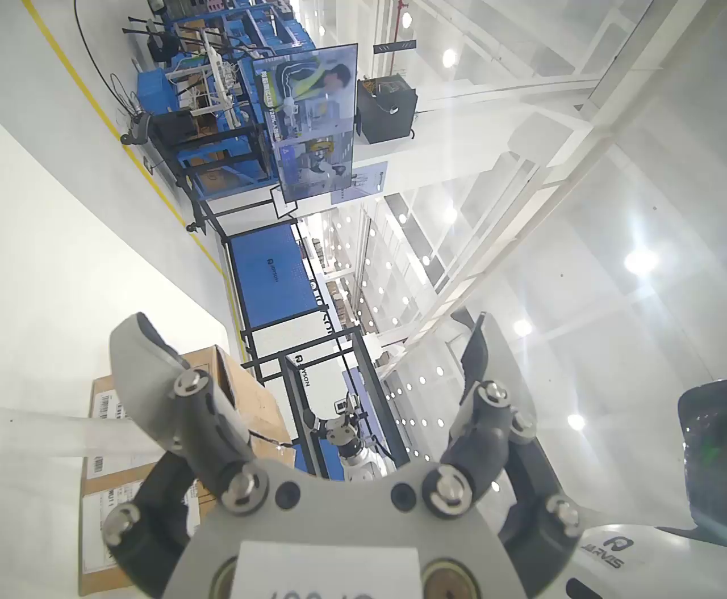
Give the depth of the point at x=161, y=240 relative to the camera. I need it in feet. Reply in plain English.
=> Estimated at 6.6 ft.
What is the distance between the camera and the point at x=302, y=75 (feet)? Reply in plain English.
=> Its depth is about 6.7 ft.
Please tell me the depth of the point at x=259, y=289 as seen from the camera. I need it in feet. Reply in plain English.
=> Depth: 11.6 ft.
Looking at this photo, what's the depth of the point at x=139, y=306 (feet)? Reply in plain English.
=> 1.6 ft from the camera.
